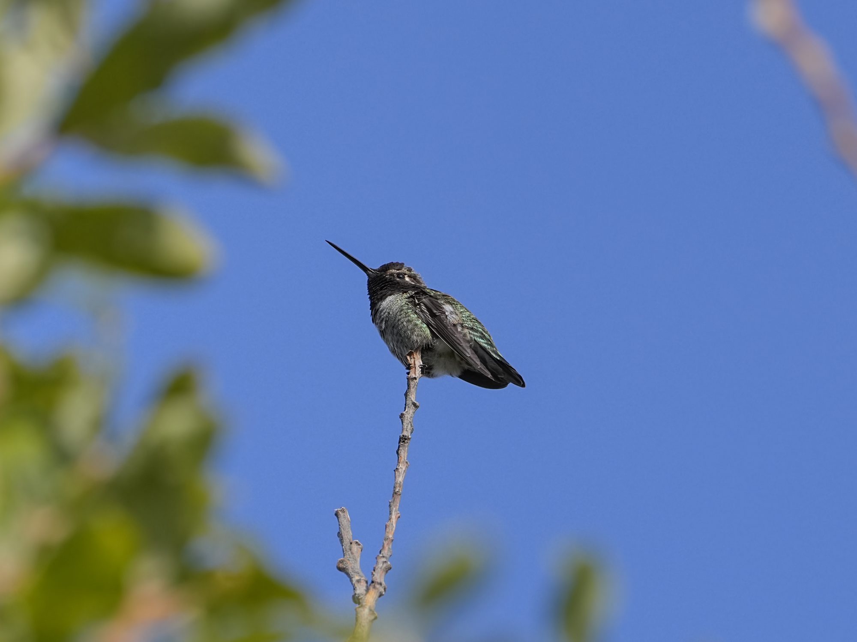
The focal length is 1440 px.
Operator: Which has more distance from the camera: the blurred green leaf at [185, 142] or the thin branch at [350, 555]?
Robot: the thin branch
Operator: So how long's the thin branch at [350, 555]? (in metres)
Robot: 0.041m
